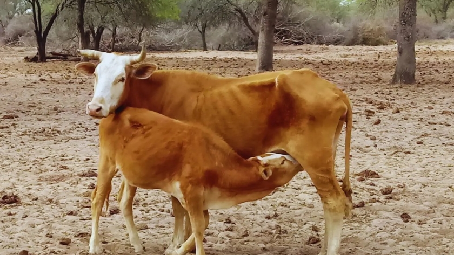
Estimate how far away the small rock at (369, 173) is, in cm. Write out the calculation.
Edge pixels: (356, 174), (379, 174)
Actual span ≈ 29.3 cm
Apparent span = 379 - 356 = 23 px
Focal length ≈ 590 px
Distance = focal length * actual span / apparent span = 590 * 29.3 / 23 = 751.6 cm
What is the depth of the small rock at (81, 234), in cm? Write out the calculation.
Edge pixels: (74, 235), (90, 234)
Actual span ≈ 14.8 cm
Apparent span = sqrt((90 - 74)^2 + (235 - 234)^2) = 16 px
Distance = focal length * actual span / apparent span = 590 * 14.8 / 16 = 545.8 cm
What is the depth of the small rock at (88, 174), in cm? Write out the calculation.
Edge pixels: (78, 174), (97, 173)
Actual span ≈ 24.4 cm
Apparent span = sqrt((97 - 78)^2 + (174 - 173)^2) = 19 px
Distance = focal length * actual span / apparent span = 590 * 24.4 / 19 = 757.7 cm
